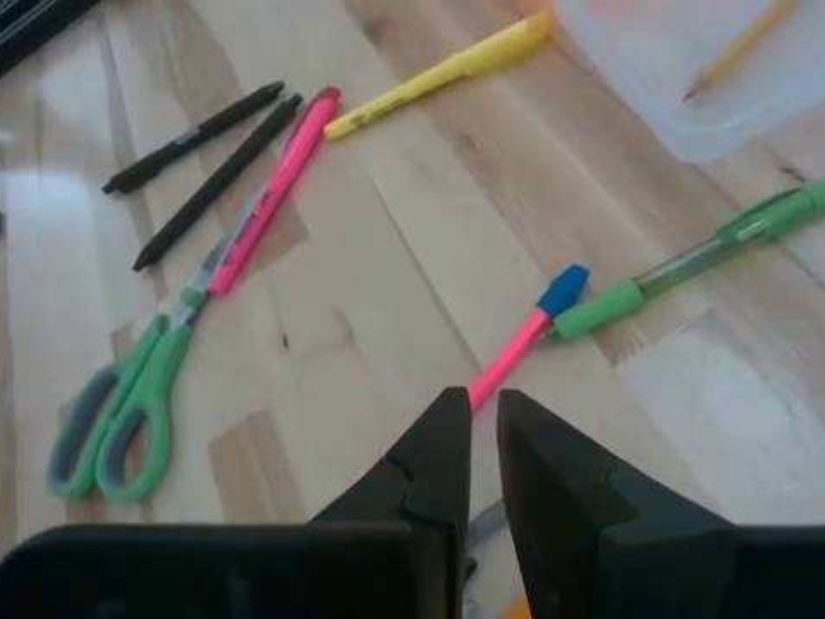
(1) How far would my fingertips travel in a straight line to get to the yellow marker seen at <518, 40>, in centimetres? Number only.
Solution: 24.9
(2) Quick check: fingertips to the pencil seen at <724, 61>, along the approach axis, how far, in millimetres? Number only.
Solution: 178
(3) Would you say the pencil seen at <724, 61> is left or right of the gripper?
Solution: right
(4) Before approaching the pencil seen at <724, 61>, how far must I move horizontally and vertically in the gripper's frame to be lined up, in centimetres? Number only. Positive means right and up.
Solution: (12.1, 7.4)
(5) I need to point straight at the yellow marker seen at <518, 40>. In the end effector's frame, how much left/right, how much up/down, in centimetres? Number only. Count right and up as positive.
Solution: (3.5, 8.7)
